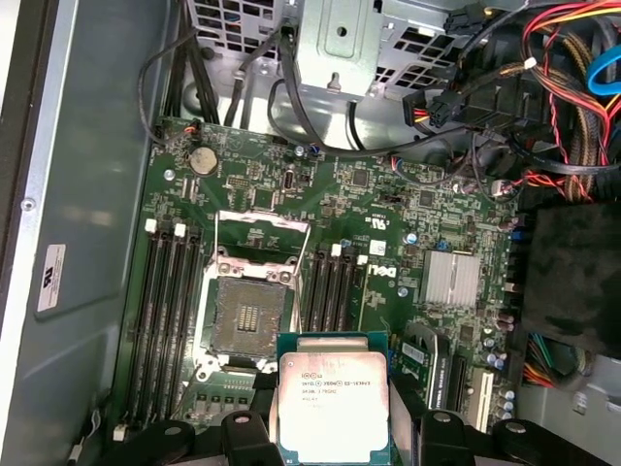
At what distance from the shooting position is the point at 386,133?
329 mm

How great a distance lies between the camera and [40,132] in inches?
5.45

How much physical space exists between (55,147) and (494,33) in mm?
251

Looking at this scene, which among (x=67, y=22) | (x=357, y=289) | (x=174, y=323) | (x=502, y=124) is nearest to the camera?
(x=67, y=22)

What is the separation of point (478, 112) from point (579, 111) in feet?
0.209

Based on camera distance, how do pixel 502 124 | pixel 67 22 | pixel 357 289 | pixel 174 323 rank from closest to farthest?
pixel 67 22, pixel 502 124, pixel 174 323, pixel 357 289

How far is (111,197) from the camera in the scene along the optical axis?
23.0cm

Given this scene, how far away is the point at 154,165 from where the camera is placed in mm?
287

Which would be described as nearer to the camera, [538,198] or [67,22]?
[67,22]

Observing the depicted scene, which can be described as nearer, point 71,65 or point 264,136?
point 71,65

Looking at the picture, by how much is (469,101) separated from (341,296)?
166 mm

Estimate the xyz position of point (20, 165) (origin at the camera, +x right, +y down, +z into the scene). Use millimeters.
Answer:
(-105, -26, 137)

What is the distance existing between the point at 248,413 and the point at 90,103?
0.160 meters

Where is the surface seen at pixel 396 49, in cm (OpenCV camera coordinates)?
(6.1, -13.2, 26.8)

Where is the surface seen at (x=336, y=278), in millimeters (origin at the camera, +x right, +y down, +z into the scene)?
(20, 32, 304)

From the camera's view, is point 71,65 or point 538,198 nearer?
point 71,65

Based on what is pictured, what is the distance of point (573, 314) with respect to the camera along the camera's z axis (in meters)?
0.255

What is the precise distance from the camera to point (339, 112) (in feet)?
1.048

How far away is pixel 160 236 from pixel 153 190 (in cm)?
3.5

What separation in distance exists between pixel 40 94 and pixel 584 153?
0.299 meters

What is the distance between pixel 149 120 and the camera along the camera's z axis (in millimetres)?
278

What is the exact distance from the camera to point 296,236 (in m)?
0.302

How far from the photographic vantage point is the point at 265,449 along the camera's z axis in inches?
3.44
